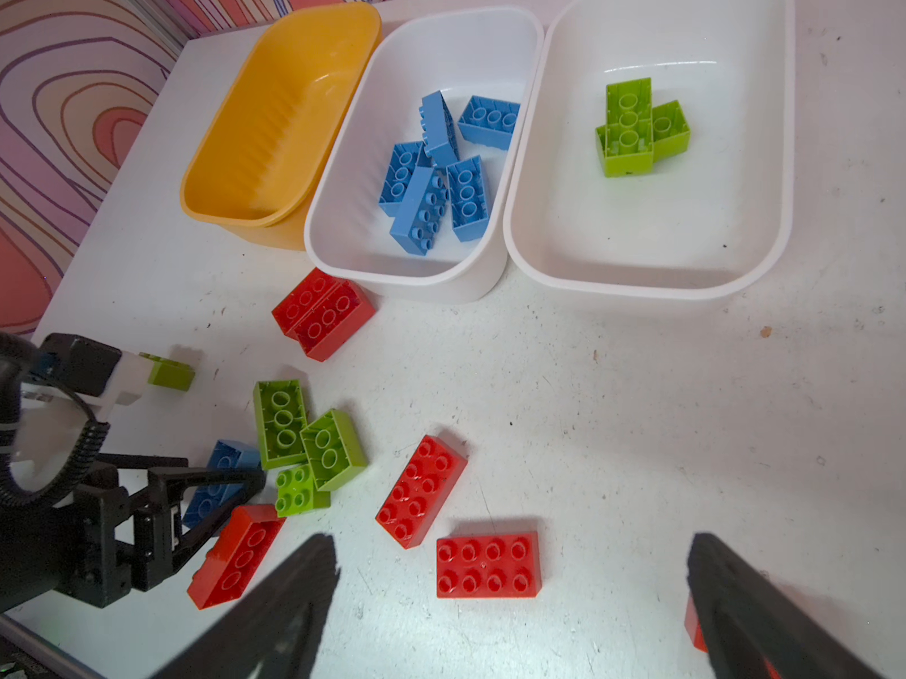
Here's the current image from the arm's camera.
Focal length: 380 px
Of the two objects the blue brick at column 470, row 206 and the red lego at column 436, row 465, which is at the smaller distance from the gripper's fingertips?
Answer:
the red lego
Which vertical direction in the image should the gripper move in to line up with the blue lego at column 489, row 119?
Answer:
up
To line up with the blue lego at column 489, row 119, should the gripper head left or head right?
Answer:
left
